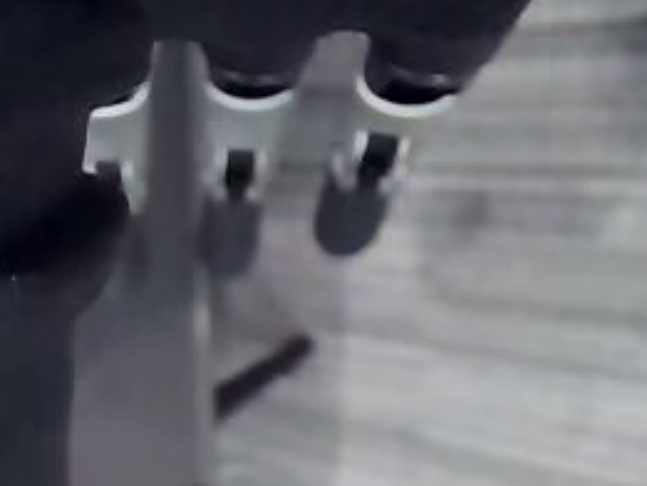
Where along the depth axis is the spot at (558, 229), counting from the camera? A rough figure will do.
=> 67 centimetres.
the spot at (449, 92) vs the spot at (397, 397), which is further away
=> The farther one is the spot at (397, 397).
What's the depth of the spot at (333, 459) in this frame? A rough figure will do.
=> 82 centimetres from the camera.
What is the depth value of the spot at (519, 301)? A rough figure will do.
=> Roughly 69 centimetres from the viewpoint.
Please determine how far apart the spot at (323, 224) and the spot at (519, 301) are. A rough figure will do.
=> I'd say 54 centimetres.
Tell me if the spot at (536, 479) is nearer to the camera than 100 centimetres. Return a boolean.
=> true
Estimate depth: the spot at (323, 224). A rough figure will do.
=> It's roughly 19 centimetres from the lens.
